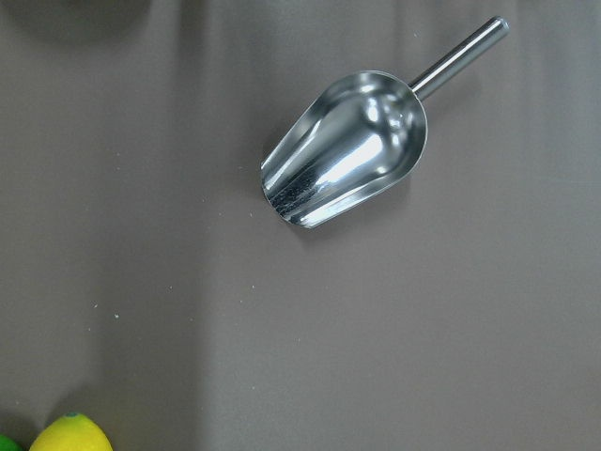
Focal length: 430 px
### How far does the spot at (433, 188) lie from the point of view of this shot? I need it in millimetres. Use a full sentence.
In camera coordinates, the spot at (433, 188) has a depth of 398mm.

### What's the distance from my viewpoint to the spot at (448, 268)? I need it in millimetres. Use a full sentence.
The distance between the camera and the spot at (448, 268) comes out to 395mm.

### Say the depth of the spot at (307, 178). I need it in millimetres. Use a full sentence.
The spot at (307, 178) sits 370mm from the camera.

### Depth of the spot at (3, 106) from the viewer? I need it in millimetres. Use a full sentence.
From the viewpoint of this photo, the spot at (3, 106) is 372mm away.

